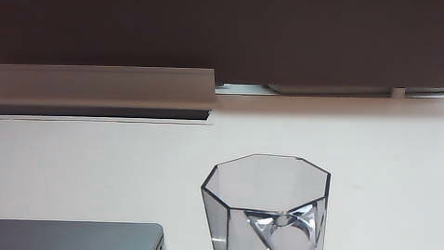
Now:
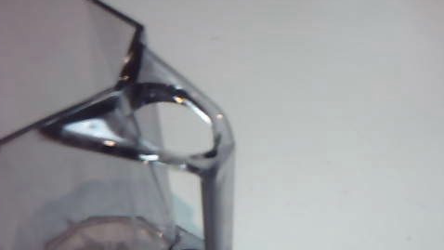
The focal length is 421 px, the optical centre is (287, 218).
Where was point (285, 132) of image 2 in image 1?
[401, 248]
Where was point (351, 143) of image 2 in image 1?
out of view
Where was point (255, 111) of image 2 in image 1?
[381, 232]
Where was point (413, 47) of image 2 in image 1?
out of view
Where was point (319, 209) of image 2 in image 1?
out of view
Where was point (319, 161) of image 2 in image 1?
out of view
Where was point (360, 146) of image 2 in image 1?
out of view
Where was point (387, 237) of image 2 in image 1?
out of view
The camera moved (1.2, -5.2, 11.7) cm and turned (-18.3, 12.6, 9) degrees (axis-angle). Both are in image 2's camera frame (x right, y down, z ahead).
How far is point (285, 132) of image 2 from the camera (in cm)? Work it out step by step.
Match in image 1: (401, 248)
Lens distortion: small
With the camera's turn undone = (401, 248) rotated by (18.3, -12.6, -9) degrees = (300, 101)
Disparity in y = 101 - 132 = -31 px
Pixels from centre = 101 - 218 = -117 px
Depth = (focal length * move down - pixels from centre * move ahead) / disparity = (421 * (-5.2) - (-117) * 11.7) / (-31) = (-2189.2 - (-1368.9)) / (-31) = -820.3 / (-31) = 26.5 cm
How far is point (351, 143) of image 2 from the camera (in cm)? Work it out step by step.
Match in image 1: out of view, so can't triangulate
Estimated depth: about 25.6 cm
